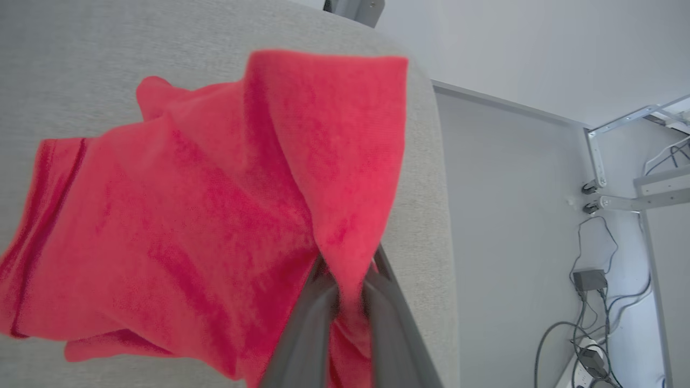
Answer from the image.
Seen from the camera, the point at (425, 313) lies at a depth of 24 centimetres.
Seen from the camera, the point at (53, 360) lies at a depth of 15 centimetres.
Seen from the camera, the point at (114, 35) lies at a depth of 21 centimetres.
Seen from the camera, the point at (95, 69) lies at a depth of 20 centimetres.
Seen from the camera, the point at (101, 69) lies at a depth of 20 centimetres.
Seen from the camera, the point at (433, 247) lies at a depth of 26 centimetres.
